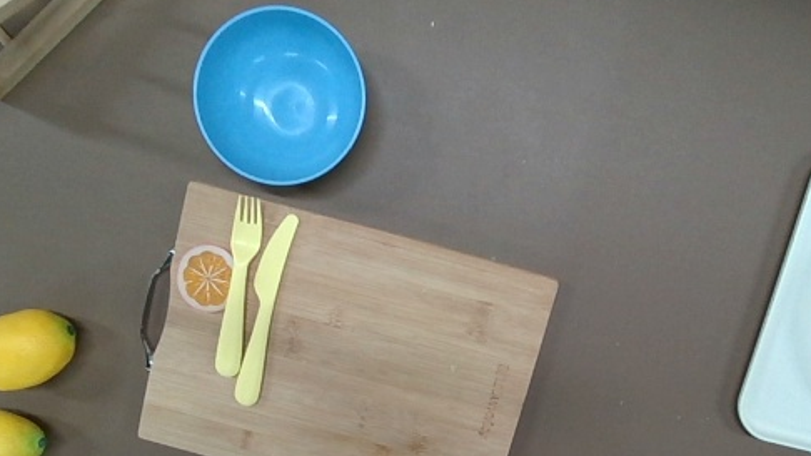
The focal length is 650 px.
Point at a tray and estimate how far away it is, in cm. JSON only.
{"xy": [803, 401], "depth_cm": 58.1}
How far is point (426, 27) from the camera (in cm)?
54.1
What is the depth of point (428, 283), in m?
0.560
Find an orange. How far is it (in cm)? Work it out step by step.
Position in the image: (206, 268)
Opposite edges: (197, 307), (209, 245)
Span in pixels = √((209 - 197)² + (307 - 245)²) = 63 px
Actual span ≈ 5.5 cm
Distance from the camera = focal length × actual span / span in pixels = 650 × 5.5 / 63 = 56.7 cm
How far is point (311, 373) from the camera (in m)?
0.573
